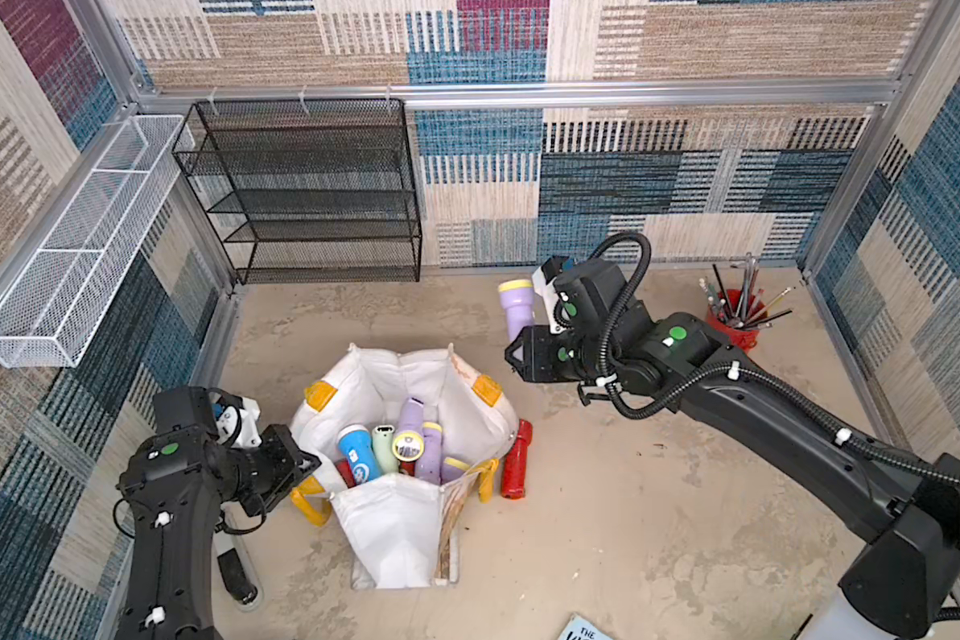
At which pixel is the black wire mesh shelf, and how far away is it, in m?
(290, 200), 1.132 m
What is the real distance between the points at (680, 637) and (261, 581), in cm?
57.6
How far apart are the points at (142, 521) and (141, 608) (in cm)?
9.4
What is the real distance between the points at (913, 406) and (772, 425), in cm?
66.7
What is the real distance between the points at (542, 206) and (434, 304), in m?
0.28
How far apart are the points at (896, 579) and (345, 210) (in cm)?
100.4
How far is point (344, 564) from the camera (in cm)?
87.0
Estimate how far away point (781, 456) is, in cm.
49.7
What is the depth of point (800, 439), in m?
0.48
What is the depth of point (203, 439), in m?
0.60
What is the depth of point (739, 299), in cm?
103.6
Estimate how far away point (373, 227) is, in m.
1.18
